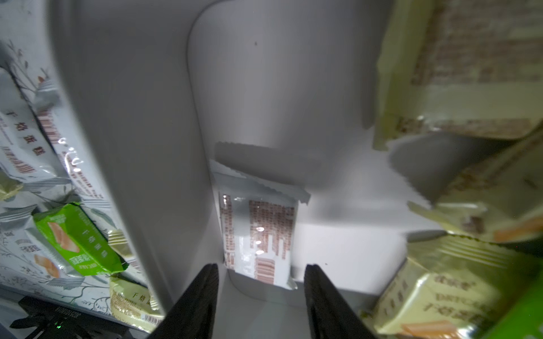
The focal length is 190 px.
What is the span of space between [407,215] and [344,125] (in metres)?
0.055

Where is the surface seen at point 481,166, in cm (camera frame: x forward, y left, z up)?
(6.7, -7.7, 0.0)

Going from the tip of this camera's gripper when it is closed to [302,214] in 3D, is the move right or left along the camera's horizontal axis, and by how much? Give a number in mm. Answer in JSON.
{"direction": "right", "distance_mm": 22}

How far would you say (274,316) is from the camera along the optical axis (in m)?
0.144

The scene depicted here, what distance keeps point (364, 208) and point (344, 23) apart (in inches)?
3.13

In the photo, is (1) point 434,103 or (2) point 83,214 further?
(2) point 83,214

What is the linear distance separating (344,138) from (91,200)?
0.189m

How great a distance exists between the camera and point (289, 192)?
91 millimetres

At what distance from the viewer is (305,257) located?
0.406 feet

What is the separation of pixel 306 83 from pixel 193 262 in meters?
0.100

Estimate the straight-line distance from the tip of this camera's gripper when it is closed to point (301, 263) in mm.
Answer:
42

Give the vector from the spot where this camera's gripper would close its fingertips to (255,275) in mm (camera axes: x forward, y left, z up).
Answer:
(20, 5, -11)

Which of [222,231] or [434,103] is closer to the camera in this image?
[434,103]

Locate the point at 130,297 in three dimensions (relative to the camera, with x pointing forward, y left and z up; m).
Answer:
(0.186, 0.130, -0.120)

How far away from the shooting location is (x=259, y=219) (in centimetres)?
9.8

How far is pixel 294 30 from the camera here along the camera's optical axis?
7.5 centimetres

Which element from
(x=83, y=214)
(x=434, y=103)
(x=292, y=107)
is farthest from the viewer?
(x=83, y=214)

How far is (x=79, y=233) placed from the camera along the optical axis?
160 mm

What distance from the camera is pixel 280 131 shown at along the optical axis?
93 mm

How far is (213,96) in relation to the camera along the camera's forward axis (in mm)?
94

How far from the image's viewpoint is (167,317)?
6.3 cm

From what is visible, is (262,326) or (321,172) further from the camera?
(262,326)

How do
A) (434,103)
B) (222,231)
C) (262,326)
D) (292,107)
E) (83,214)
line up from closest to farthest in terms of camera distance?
(434,103) → (292,107) → (222,231) → (262,326) → (83,214)

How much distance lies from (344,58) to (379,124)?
0.028 metres

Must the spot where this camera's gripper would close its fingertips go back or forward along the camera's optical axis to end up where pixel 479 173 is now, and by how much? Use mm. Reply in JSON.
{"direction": "back", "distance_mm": 29}

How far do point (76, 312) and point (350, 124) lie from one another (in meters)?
0.419

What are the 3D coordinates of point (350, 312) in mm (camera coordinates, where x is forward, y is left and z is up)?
(63, -29, -45)
